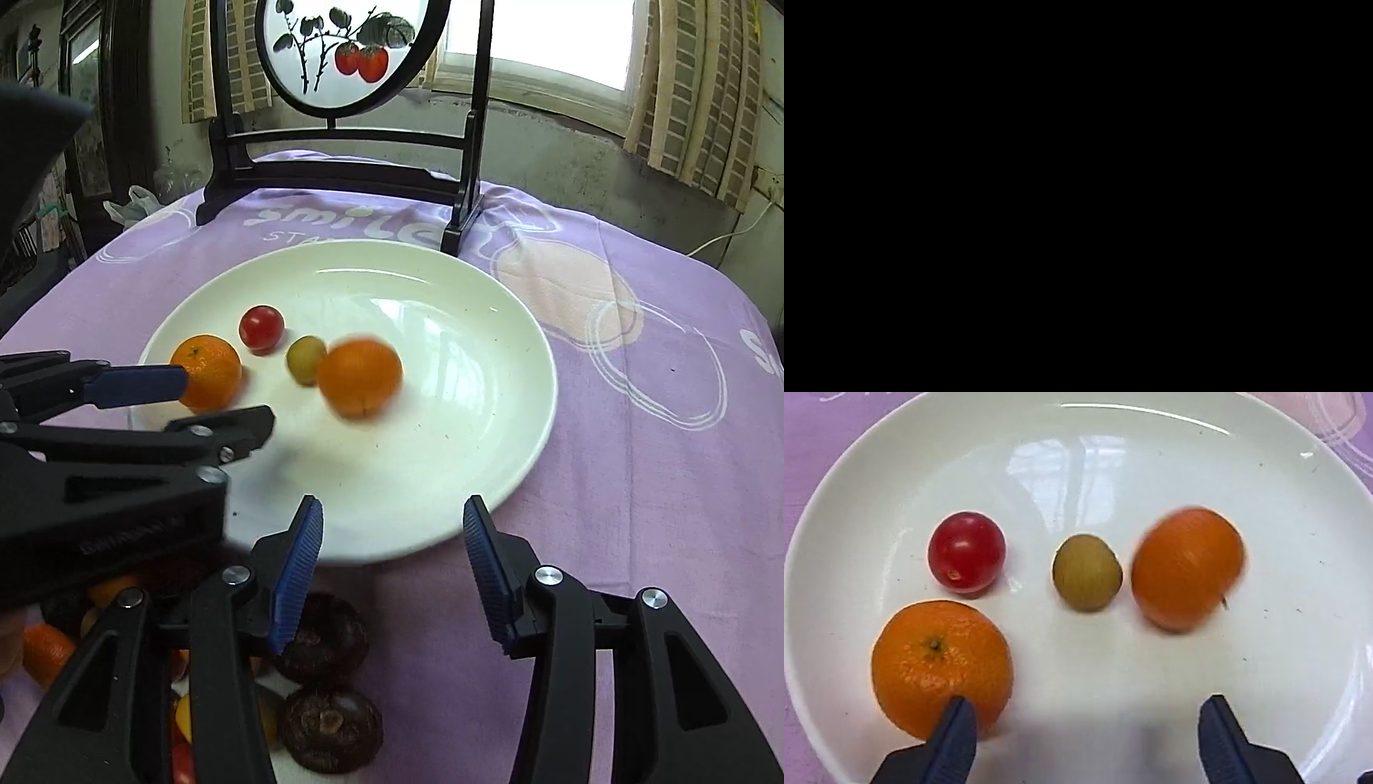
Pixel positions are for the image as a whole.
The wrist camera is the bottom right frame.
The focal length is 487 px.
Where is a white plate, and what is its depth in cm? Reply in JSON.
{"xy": [1347, 668], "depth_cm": 17.6}
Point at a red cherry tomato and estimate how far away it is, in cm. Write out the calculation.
Pixel: (968, 551)
Opposite edges: (938, 582), (996, 524)
Apparent span = sqrt((996 - 938)^2 + (582 - 524)^2) = 82 px
True span ≈ 3.0 cm
Distance = focal length * true span / apparent span = 487 * 3.0 / 82 = 17.8 cm
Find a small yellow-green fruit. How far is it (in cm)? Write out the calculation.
Pixel: (1087, 573)
Opposite edges: (1059, 548), (1112, 600)
Apparent span = sqrt((1112 - 1059)^2 + (600 - 548)^2) = 74 px
True span ≈ 2.8 cm
Distance = focal length * true span / apparent span = 487 * 2.8 / 74 = 18.4 cm
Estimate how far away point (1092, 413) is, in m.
0.24
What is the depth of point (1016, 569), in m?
0.20
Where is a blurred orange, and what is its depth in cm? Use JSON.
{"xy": [1187, 569], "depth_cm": 16.3}
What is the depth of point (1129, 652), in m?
0.18
